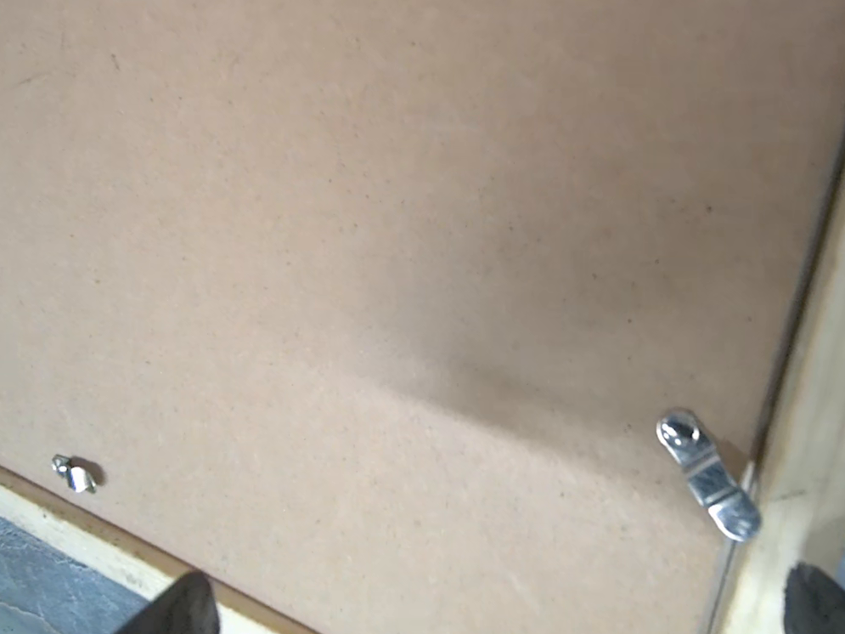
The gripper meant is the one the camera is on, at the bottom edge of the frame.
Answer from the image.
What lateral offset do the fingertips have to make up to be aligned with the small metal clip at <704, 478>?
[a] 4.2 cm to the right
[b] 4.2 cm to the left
[a]
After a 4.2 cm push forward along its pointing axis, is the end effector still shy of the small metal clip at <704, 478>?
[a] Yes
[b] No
[b]
